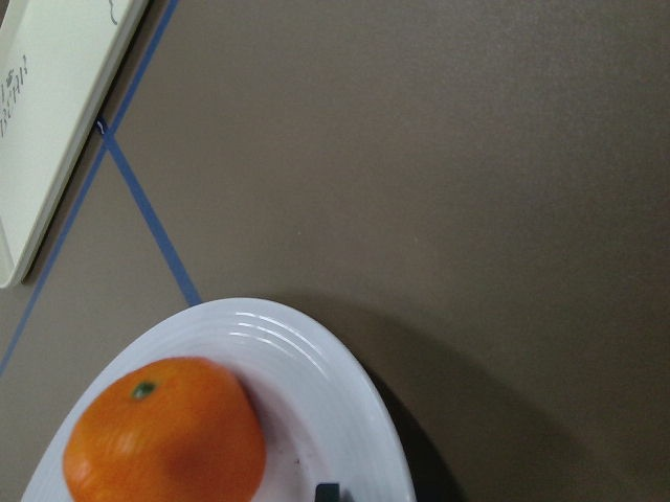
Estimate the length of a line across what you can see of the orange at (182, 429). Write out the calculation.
Real span: about 6.4 cm
Edges: (73, 429), (260, 429)
Apparent span = 260 - 73 = 187 px
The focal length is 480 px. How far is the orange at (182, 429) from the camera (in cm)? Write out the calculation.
Depth = focal length * real span / apparent span = 480 * 6.4 / 187 = 16.4 cm
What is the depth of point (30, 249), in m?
0.398
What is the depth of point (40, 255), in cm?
40.6
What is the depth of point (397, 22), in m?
0.197
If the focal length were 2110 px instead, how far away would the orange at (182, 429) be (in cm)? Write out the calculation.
Depth = focal length * real span / apparent span = 2110 * 6.4 / 187 = 72.2 cm
